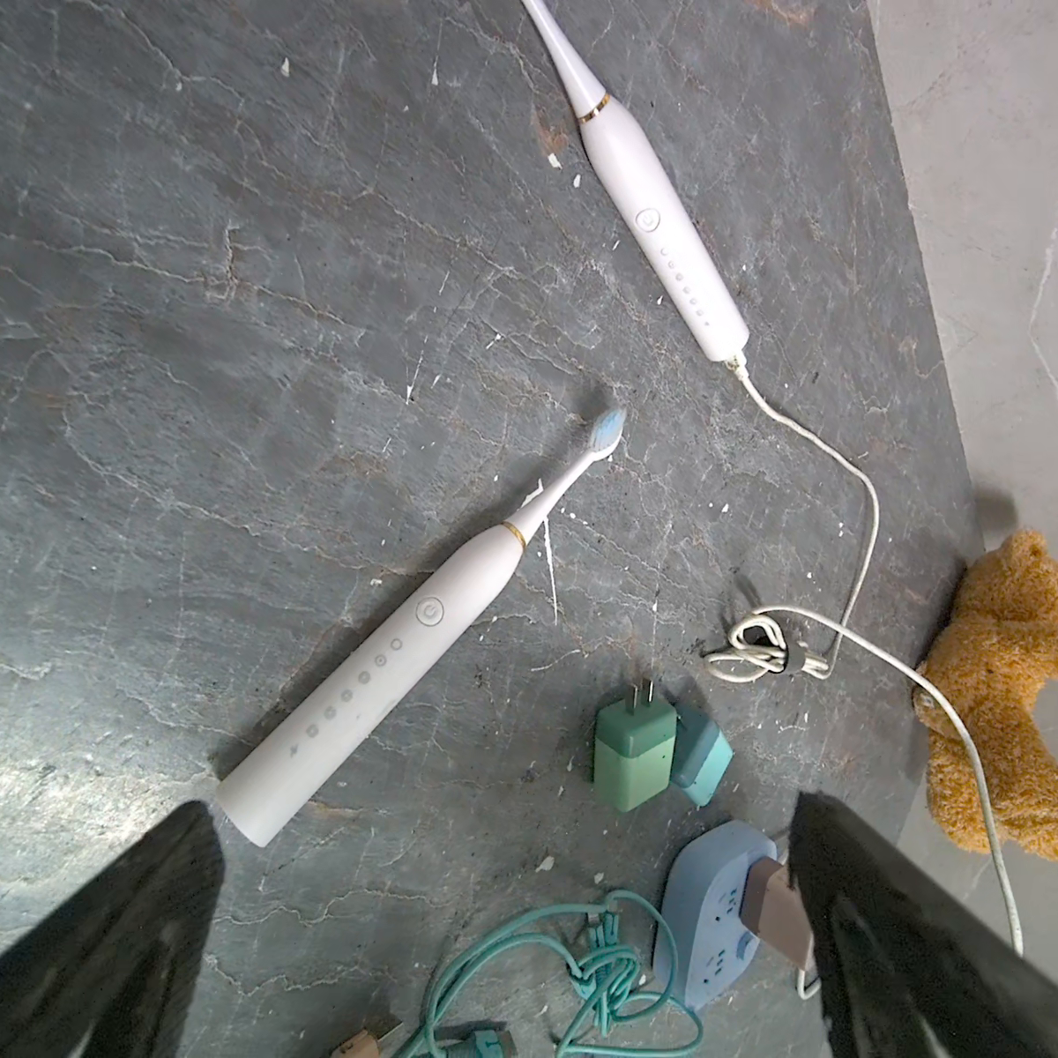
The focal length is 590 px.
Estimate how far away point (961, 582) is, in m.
0.70
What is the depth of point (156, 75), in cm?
16.3
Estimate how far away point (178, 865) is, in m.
0.08
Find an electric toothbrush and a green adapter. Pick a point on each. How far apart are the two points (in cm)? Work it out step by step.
Electric toothbrush: at (314, 740), depth ≈ 19.9 cm
Green adapter: at (637, 725), depth ≈ 30.8 cm
Gap across the image ≈ 13.7 cm
Depth gap = 30.8 − 19.9 = 10.9 cm
Total distance = √(gap across the image² + depth gap²) = √(13.7² + 10.9²) = 17.5 cm
